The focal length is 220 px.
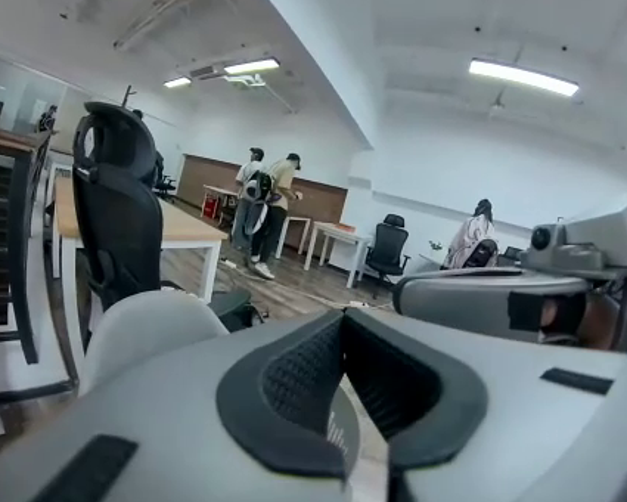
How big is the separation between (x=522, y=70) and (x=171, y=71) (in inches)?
261.28

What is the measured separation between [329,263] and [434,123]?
2890 mm

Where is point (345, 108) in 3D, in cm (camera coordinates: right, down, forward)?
(31.3, -147.6, 198.8)

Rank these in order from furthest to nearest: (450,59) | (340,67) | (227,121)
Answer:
1. (227,121)
2. (450,59)
3. (340,67)

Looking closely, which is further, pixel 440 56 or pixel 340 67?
pixel 440 56

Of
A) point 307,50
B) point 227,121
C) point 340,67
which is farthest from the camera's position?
point 227,121

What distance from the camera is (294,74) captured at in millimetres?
2930

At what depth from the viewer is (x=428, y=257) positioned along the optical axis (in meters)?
2.665

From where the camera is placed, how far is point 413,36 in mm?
1713

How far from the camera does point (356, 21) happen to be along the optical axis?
1468mm

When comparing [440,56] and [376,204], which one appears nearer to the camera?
[440,56]

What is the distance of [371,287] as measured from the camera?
3147 mm

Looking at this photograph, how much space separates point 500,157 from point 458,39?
6.201 feet

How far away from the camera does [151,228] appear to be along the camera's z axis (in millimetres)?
433

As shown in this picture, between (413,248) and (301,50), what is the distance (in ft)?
9.864

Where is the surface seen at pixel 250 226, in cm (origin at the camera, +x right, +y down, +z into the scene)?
(-84.9, -30.9, 294.4)

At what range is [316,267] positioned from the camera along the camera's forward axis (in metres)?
3.443

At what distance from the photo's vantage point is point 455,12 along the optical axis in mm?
1191

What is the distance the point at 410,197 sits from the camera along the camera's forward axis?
3.151m

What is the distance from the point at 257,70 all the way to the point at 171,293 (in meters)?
3.797

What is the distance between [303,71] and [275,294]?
2.071 m

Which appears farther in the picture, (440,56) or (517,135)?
(517,135)

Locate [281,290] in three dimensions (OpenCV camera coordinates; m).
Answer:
(-0.342, 0.415, 2.387)
